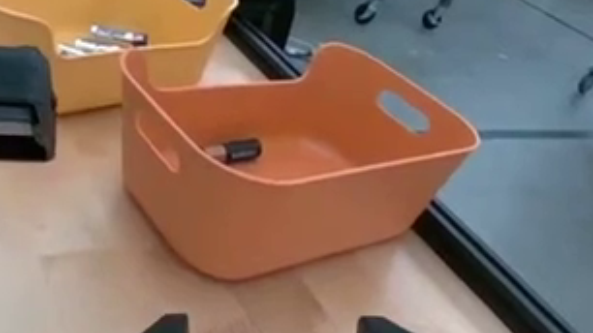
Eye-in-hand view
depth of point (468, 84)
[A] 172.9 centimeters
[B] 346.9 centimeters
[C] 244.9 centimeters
B
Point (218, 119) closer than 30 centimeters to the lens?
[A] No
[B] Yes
A
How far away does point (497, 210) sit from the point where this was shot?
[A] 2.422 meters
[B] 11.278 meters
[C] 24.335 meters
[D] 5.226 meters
A
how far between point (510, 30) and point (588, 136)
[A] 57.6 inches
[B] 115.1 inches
A
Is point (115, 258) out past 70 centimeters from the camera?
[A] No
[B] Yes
A
